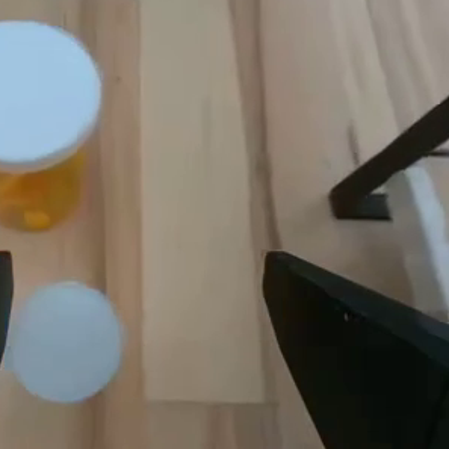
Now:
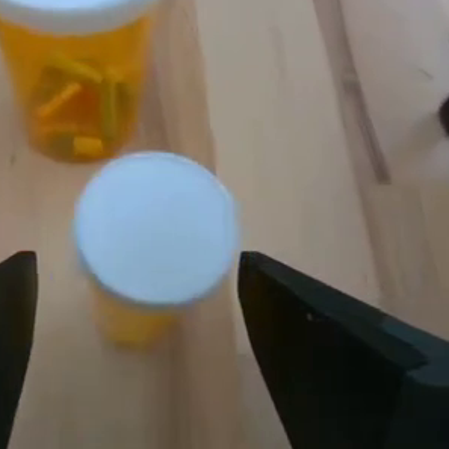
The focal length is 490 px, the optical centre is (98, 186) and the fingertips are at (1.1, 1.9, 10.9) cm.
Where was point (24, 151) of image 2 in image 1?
out of view
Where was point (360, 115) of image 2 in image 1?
[266, 194]
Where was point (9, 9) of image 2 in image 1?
out of view
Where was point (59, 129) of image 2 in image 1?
[12, 203]
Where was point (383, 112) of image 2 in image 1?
[284, 193]
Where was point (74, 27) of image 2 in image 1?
[20, 167]
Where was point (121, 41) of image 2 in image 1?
[59, 166]
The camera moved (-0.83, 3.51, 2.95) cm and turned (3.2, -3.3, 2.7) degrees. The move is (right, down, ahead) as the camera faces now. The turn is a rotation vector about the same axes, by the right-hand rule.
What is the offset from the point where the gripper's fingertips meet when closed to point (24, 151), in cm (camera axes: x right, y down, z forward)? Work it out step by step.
In image 1: out of view, so can't triangulate
Depth by eye ≈ 15.7 cm
Right of the camera = (x − centre x) × depth ÷ focal length = (24 − 98) × 15.7 ÷ 490 = -2.4 cm
Down from the camera = (y − centre y) × depth ÷ focal length = (151 − 186) × 15.7 ÷ 490 = -1.1 cm
Offset = (right, down, depth) − fingertips = (-2.4, -1.1, 15.7) − (1.1, 1.9, 10.9) = (-3.5, -3.0, 4.8) cm
Between the fingers? no
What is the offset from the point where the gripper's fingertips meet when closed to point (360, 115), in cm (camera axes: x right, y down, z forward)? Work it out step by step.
In image 1: (266, 194)
Lens distortion: small
Corrected for the turn = (266, 194) rotated by (-3.2, 3.3, -2.7) degrees = (299, 213)
Disparity in y = 213 − 115 = 98 px
Pixels from centre = 213 − 186 = 27 px
Depth = (focal length × move down − pixels from centre × move ahead) ÷ disparity = (490 × 3.51 − 27 × 2.95) ÷ 98 = (1719.9 − 79.65) ÷ 98 = 1640.25 ÷ 98 = 16.7 cm
Right of the camera = (x − centre x) × depth ÷ focal length = (360 − 98) × 16.7 ÷ 490 = 8.9 cm
Down from the camera = (y − centre y) × depth ÷ focal length = (115 − 186) × 16.7 ÷ 490 = -2.4 cm
Offset = (right, down, depth) − fingertips = (8.9, -2.4, 16.7) − (1.1, 1.9, 10.9) = (7.8, -4.3, 5.8) cm
Between the fingers? no
